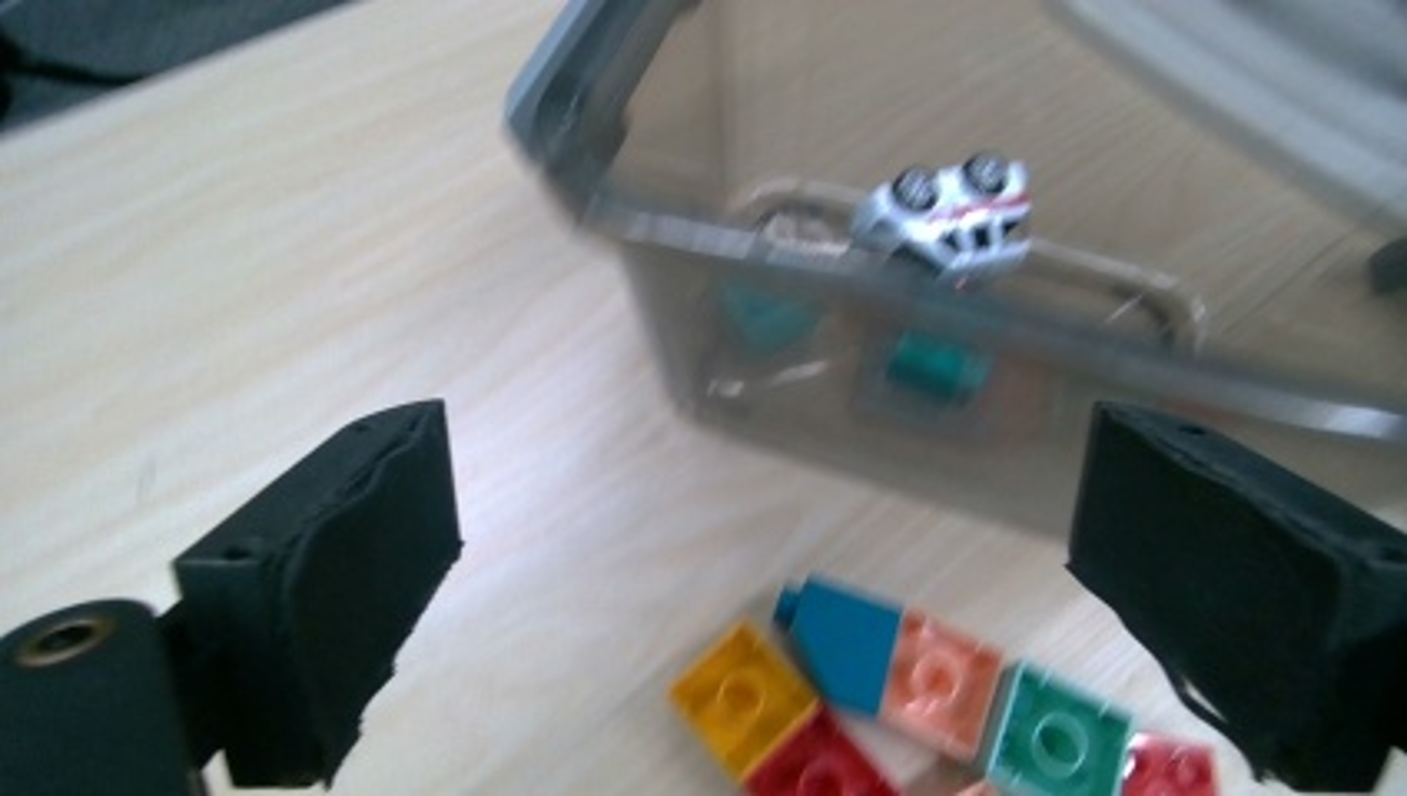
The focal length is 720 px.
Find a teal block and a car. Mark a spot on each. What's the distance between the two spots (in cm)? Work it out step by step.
Teal block: at (1056, 731), depth ≈ 19.2 cm
Car: at (944, 217), depth ≈ 25.8 cm
Gap in the image plane ≈ 15.5 cm
Depth gap = 25.8 - 19.2 = 6.6 cm
Total distance = √(gap in the image plane² + depth gap²) = √(15.5² + 6.6²) = 16.8 cm
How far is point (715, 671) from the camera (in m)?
0.21
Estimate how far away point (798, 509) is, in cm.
25.3
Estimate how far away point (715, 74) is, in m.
0.25
